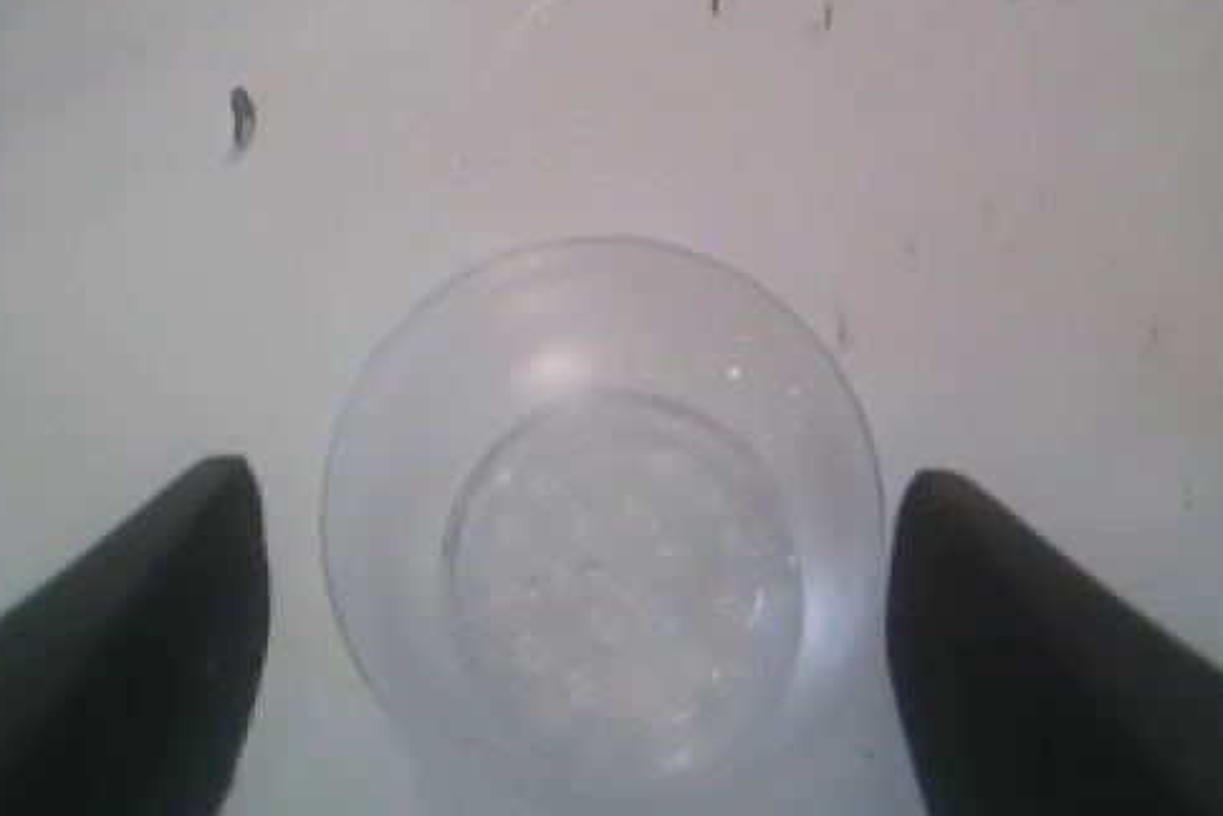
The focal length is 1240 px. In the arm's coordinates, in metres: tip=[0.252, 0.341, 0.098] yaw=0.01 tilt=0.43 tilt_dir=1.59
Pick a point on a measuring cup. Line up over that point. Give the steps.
Measuring cup: pixel (600, 519)
Where the gripper would land: (566, 496)
Offset right in the picture ≈ 0.006 m
Offset up in the picture ≈ -0.003 m
Picture right, in the arm's axes = (cos(yaw), sin(yaw)) = (cos(0.01), sin(0.01)) = (1.000, 0.010)
Picture up, in the arm's axes = (-sin(yaw), cos(yaw)) = (-0.010, 1.000)
Move = offset right × picture right + offset up × picture up = 0.006 × (1.000, 0.010) + (-0.003) × (-0.010, 1.000) = (0.006, -0.003) m
Target = tip + move = (0.252, 0.341) + (0.006, -0.003) = (0.258, 0.338) m
Distance to move = √(0.006² + (-0.003)²) = 0.007 m
Lined up before moving (within 0.02 m)? 0.007 < 0.02, so yes
